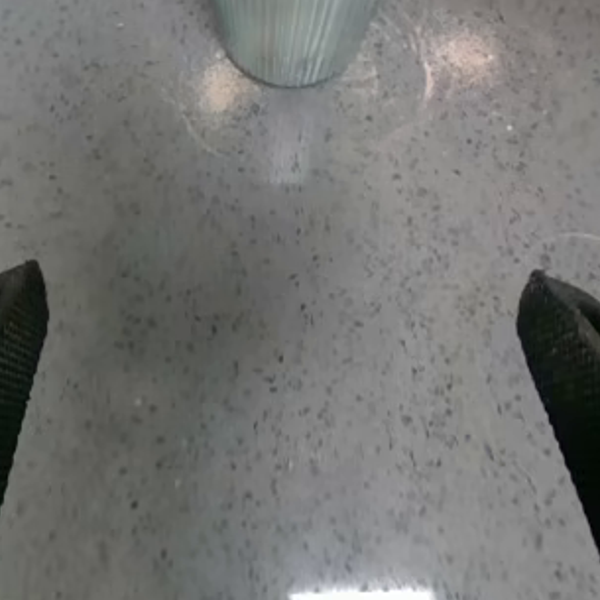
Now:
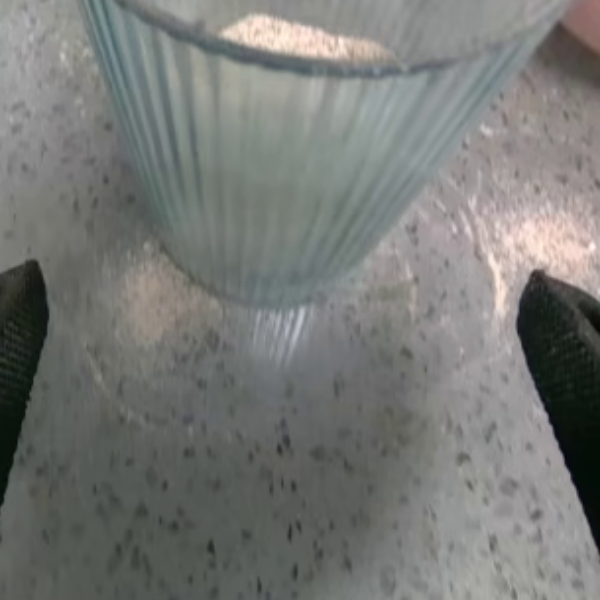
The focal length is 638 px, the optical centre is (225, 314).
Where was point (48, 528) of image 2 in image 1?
[163, 207]
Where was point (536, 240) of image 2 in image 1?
[455, 53]
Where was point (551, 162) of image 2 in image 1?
[473, 3]
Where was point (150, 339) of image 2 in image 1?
[220, 107]
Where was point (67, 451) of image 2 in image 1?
[173, 168]
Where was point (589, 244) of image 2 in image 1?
[488, 56]
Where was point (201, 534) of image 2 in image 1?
[247, 211]
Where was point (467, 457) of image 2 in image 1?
[398, 176]
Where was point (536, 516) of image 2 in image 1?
[434, 208]
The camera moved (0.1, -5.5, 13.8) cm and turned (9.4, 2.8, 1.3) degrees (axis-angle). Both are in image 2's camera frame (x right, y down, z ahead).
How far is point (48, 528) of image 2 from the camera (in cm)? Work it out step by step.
In image 1: (163, 207)
Lens distortion: small
Without the rotation = (163, 207) rotated by (-9.4, -2.8, -1.3) degrees = (131, 314)
Parallax in y = 314 − 528 = -214 px
Pixels from centre = 314 − 314 = 0 px
Depth = (focal length × move down − pixels from centre × move ahead) / parallax = (638 × (-5.5) − 0 × 13.8) / (-214) = (-3509 − 0) / (-214) = -3509 / (-214) = 16.4 cm
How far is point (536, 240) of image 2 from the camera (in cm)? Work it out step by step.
In image 1: (455, 53)
Lens distortion: small
Without the rotation = (455, 53) rotated by (-9.4, -2.8, -1.3) degrees = (405, 167)
Parallax in x = 405 − 536 = -131 px
Pixels from centre = 405 − 225 = 180 px
Depth = (focal length × move right − pixels from centre × move ahead) / parallax = (638 × 0.1 − 180 × 13.8) / (-131) = (63.8 − 2484) / (-131) = -2420.2 / (-131) = 18.5 cm
